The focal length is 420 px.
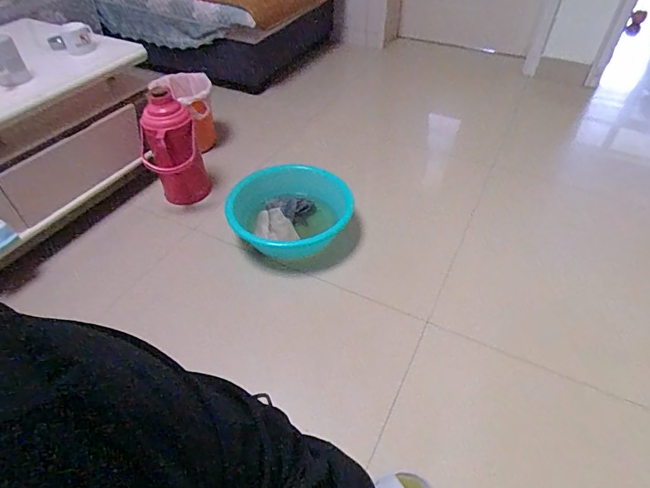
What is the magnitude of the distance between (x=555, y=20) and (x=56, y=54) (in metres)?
2.082

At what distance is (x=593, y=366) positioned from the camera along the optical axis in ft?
3.595

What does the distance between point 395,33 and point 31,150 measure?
81.86 inches

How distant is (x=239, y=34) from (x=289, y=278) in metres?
1.249

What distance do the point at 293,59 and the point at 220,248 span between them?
125.6cm

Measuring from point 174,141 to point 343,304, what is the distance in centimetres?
73.0

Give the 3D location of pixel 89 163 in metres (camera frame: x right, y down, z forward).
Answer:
(-0.753, -0.259, 1.354)

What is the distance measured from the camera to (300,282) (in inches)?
49.84

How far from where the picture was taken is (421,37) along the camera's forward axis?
2575 millimetres

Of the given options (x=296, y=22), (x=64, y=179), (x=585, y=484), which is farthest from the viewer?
(x=296, y=22)

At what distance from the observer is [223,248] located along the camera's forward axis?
4.519ft

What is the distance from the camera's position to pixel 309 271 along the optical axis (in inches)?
53.24

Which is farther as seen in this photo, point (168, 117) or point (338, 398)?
point (168, 117)

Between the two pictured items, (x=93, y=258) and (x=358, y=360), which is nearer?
(x=358, y=360)

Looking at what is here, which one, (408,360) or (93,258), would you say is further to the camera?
(93,258)

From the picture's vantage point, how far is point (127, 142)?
139.6 cm

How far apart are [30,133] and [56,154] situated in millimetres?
191

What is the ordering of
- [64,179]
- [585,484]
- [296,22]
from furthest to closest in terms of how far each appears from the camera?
[296,22] → [64,179] → [585,484]

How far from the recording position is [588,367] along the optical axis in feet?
3.566

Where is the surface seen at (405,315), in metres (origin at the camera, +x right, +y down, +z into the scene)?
(0.217, 0.193, 1.146)

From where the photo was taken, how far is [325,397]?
1061 mm

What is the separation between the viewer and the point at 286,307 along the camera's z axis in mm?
1259

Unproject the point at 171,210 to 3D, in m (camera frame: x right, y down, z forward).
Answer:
(-0.543, -0.120, 1.496)
